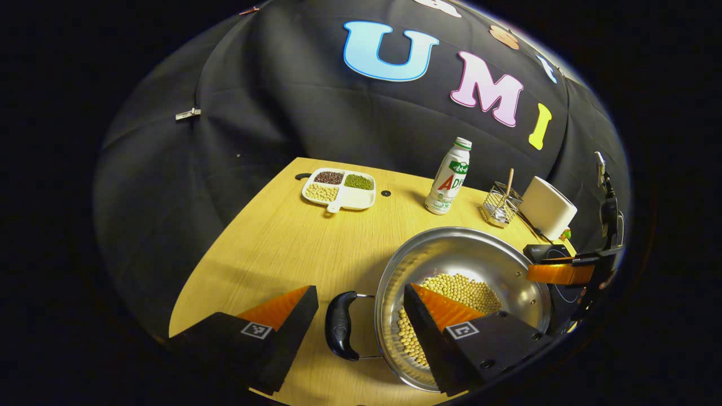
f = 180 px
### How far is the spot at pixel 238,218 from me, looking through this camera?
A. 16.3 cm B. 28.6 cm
B

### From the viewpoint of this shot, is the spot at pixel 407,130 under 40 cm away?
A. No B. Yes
A

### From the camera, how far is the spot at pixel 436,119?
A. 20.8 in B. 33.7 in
A

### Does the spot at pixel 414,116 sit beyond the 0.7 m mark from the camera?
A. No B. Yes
A

